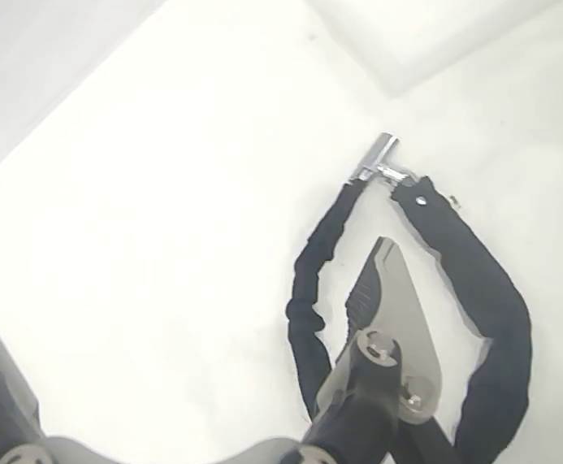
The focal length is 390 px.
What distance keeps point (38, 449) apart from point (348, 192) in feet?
1.060

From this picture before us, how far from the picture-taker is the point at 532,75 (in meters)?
0.377

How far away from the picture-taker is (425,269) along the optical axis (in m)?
0.349

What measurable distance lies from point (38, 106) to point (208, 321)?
1.303m

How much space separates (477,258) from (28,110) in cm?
147.1

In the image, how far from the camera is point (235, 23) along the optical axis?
43.2cm

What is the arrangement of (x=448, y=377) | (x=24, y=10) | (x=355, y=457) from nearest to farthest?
(x=355, y=457) → (x=448, y=377) → (x=24, y=10)

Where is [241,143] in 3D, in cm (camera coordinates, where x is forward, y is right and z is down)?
(40.3, -4.0, -9.1)

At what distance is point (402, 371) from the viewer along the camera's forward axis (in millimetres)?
100

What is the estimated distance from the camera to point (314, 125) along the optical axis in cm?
39.5

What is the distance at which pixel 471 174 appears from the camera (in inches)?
14.32

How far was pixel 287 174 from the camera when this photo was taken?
0.389 metres

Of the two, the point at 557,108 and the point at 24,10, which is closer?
the point at 557,108

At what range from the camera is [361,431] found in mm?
79

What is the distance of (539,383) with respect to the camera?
31.8 centimetres

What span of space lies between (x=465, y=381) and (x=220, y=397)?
0.624ft

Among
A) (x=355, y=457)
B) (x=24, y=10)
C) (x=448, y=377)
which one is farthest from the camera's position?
(x=24, y=10)

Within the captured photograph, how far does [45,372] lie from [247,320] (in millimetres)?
238

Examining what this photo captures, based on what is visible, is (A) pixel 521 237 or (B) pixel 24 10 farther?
(B) pixel 24 10

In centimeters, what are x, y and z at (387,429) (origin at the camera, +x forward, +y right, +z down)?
(8.2, 2.0, 3.8)

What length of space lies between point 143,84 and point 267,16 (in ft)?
0.521

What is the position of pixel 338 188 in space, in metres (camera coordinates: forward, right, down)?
(0.378, 0.050, -0.040)
